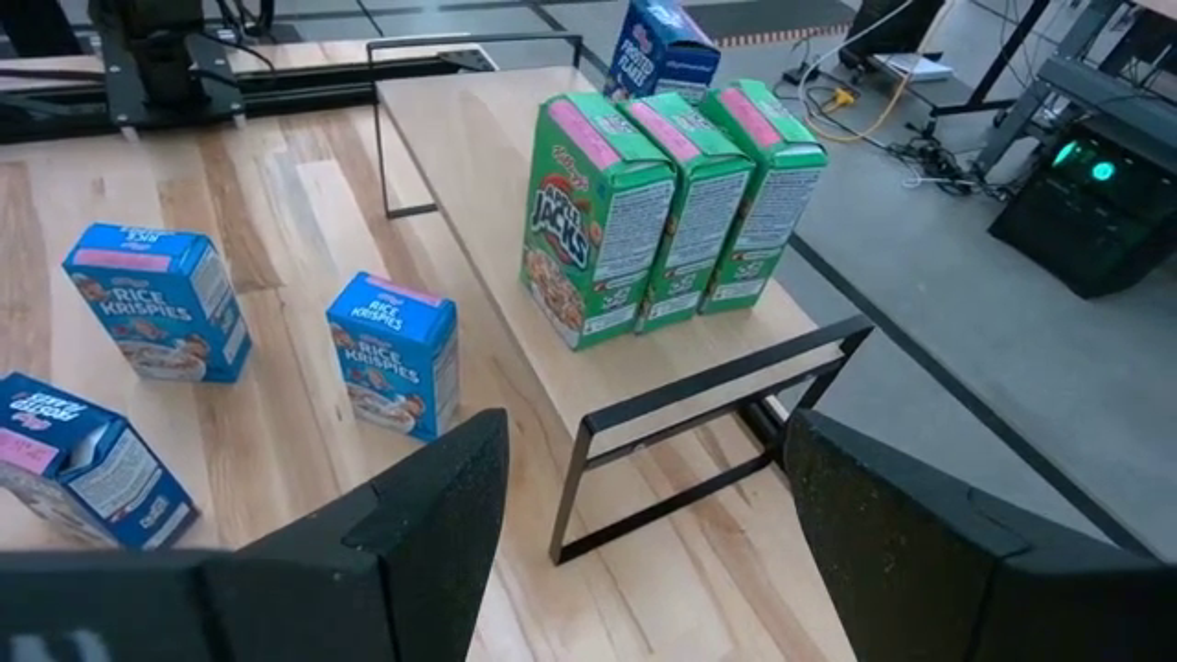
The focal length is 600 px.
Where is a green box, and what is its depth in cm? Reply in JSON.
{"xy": [712, 166], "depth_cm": 29.5}
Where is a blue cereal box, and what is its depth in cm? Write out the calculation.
Location: (149, 276)
Opposite edges: (115, 224), (225, 381)
Size in the image = √((225 − 115)² + (381 − 224)²) = 192 px
Real size ≈ 13.3 cm
Depth = focal length × real size / size in the image = 600 × 13.3 / 192 = 41.6 cm
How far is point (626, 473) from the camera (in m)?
0.471
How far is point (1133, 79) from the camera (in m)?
2.287
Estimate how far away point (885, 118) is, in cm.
289.8
